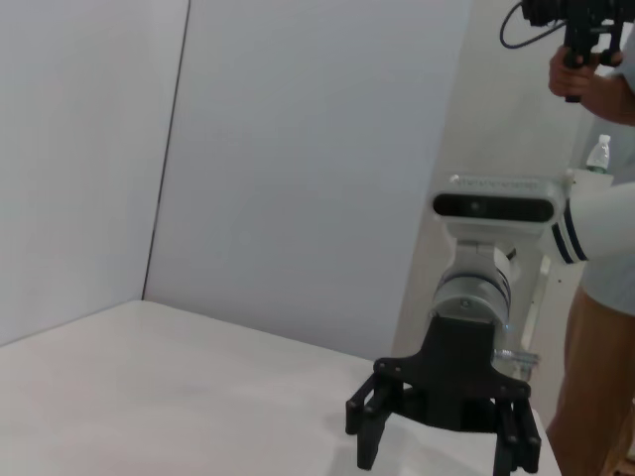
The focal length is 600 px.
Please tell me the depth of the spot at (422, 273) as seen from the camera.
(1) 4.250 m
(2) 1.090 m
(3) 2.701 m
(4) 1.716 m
4
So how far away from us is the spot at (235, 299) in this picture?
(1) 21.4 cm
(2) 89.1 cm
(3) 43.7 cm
2
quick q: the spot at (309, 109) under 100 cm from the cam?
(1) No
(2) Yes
2
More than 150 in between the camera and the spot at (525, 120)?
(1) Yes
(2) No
2
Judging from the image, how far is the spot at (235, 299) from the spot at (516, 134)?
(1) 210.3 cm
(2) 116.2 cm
2
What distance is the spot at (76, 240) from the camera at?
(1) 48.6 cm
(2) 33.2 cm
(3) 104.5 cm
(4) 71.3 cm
4
